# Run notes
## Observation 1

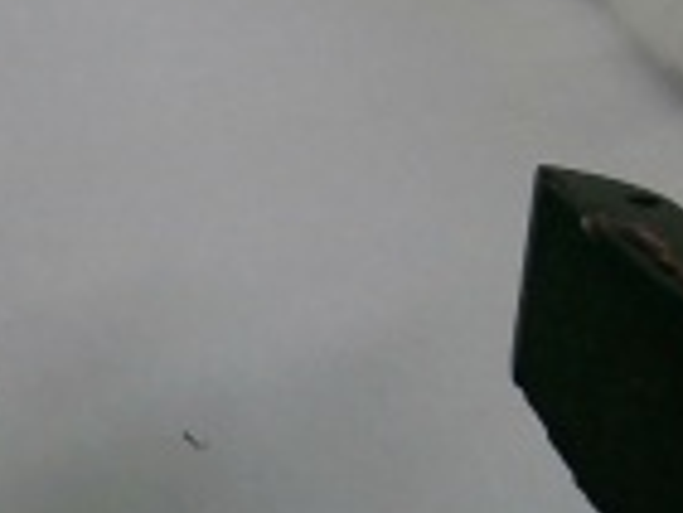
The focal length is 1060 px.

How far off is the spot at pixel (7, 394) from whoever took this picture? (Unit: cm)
Its depth is about 16.3 cm.
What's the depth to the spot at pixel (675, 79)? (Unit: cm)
Looks like 22.6 cm.
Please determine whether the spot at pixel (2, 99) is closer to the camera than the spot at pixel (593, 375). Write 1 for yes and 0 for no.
0
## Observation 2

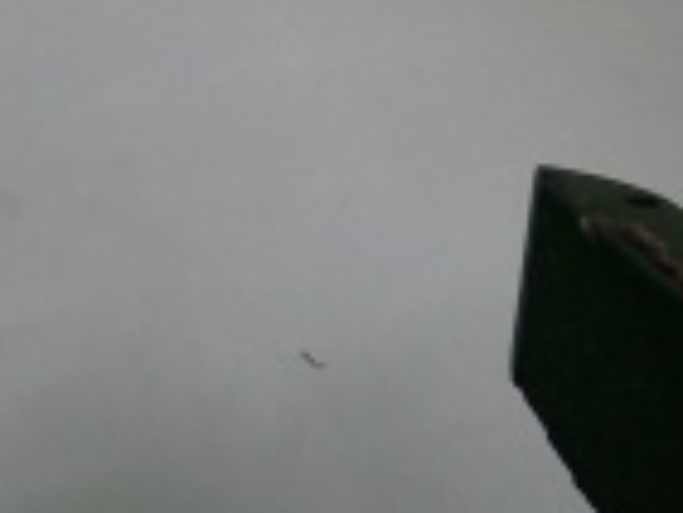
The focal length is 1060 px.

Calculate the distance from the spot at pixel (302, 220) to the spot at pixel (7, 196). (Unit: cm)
5.3 cm or so.
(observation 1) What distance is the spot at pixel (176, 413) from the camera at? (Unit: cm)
It's roughly 16.6 cm from the lens.
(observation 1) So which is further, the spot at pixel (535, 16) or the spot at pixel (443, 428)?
The spot at pixel (535, 16) is further.
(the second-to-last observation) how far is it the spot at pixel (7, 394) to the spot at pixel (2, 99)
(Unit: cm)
Estimated: 6.3 cm.
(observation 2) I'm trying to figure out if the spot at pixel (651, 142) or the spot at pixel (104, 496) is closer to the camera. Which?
The spot at pixel (104, 496), I think.
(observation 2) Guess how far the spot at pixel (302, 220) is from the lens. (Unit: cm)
19.0 cm, roughly.
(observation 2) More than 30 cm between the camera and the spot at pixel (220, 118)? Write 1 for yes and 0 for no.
0
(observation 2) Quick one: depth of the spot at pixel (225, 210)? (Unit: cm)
18.8 cm, roughly.
